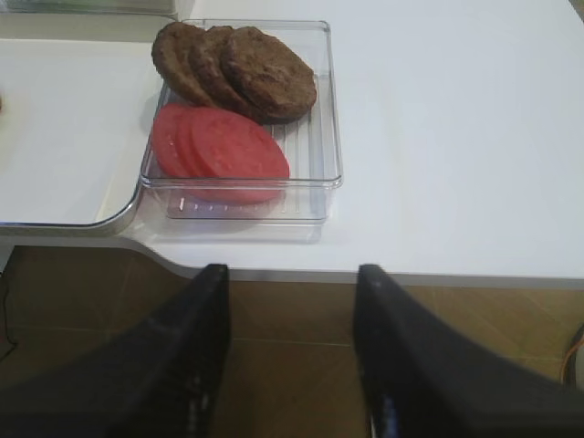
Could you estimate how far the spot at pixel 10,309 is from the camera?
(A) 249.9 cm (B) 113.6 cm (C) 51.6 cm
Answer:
(B)
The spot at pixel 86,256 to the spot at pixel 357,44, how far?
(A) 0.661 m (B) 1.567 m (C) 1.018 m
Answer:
(C)
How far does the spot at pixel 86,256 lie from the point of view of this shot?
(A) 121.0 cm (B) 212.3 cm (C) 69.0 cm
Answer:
(A)
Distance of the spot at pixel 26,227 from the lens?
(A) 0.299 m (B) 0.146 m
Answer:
(A)
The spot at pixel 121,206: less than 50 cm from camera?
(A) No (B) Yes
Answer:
(B)
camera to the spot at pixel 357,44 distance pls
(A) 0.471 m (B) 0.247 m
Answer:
(A)
